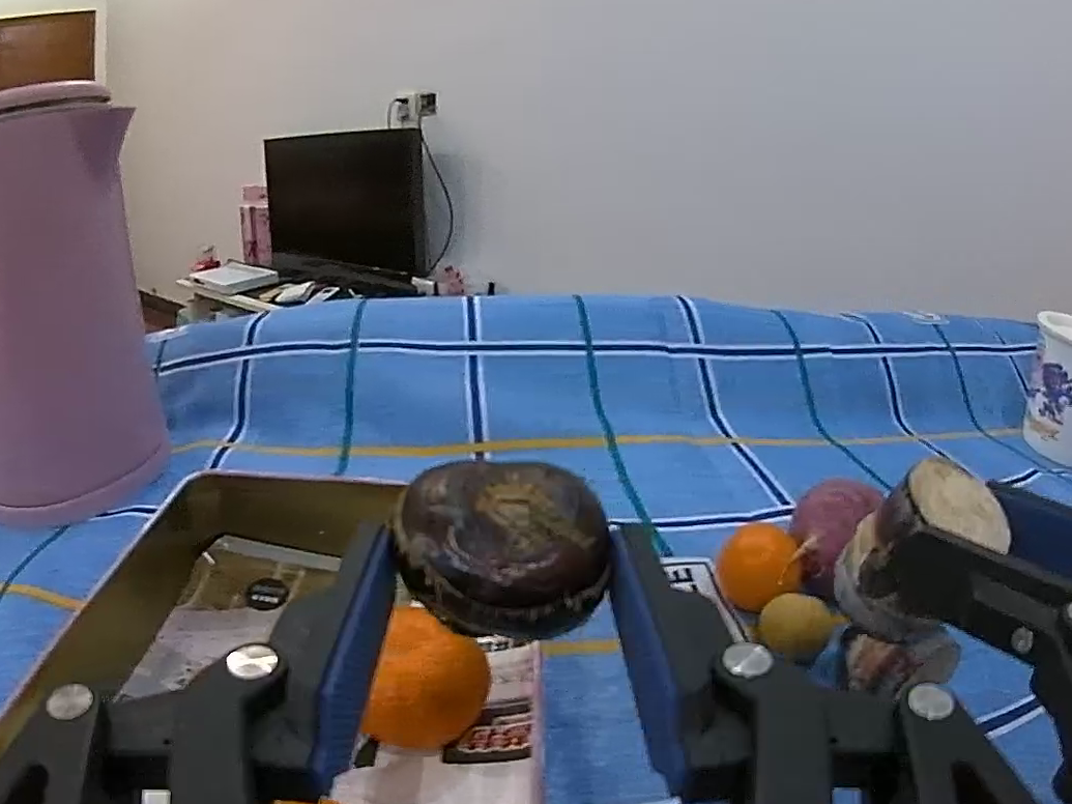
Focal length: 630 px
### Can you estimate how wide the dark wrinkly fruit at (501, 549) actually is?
Approx. 3.9 cm.

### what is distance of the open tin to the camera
Approx. 13.8 cm.

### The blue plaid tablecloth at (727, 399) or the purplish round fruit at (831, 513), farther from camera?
The blue plaid tablecloth.

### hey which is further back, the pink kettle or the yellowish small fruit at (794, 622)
The pink kettle.

